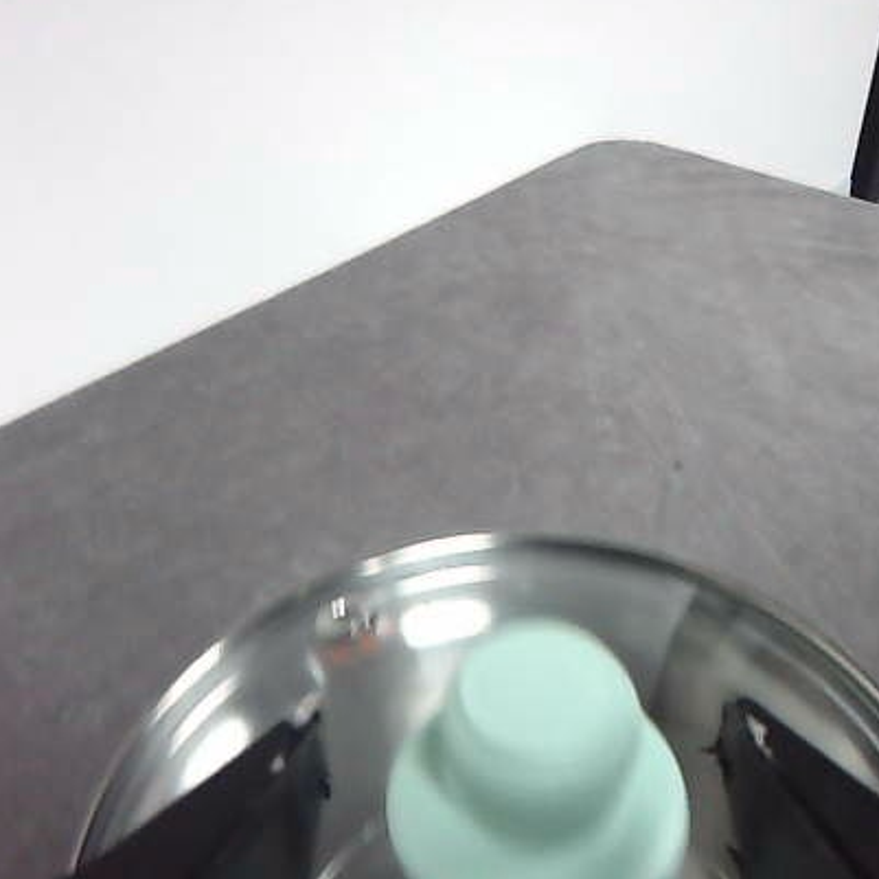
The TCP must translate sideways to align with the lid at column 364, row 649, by four centimetres left.
